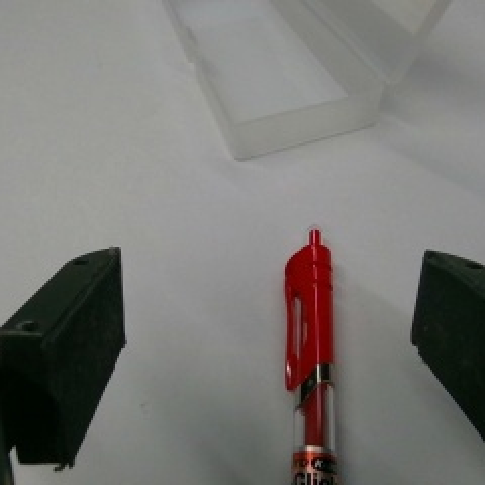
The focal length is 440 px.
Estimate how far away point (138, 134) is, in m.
0.22
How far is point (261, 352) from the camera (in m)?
0.14
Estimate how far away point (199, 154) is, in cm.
20.3
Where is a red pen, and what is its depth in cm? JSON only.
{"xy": [308, 267], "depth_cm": 14.8}
